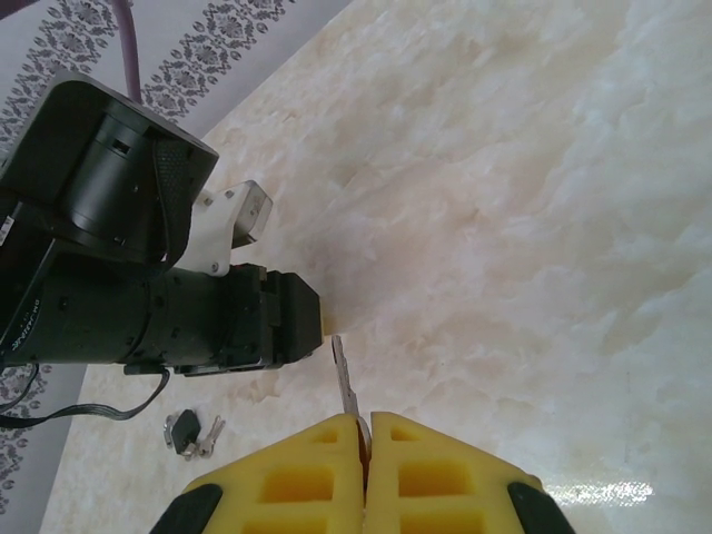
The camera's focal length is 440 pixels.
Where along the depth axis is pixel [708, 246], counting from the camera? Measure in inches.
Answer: 7.4
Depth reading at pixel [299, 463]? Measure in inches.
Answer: 2.8
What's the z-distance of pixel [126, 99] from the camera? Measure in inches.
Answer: 7.0
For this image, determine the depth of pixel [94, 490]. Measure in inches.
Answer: 21.4
